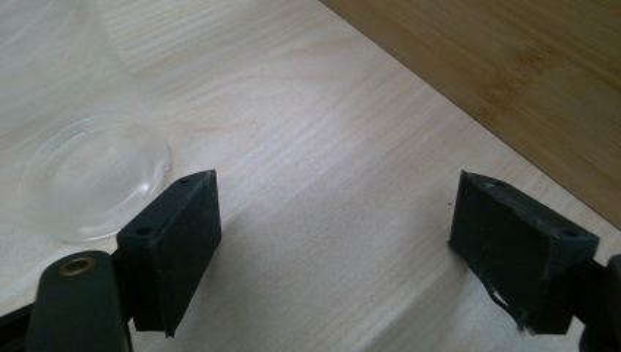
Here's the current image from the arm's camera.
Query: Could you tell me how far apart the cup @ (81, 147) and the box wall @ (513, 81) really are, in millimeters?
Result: The distance is about 154 millimeters.
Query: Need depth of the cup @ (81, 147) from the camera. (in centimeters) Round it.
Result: 12 centimeters from the camera.
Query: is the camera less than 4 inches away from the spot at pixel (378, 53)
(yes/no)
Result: No.
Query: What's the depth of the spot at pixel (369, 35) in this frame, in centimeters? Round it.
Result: Roughly 15 centimeters.
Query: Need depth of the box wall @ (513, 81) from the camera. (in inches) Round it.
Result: I'd estimate 4 inches.
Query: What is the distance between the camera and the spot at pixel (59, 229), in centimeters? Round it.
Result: I'd estimate 10 centimeters.
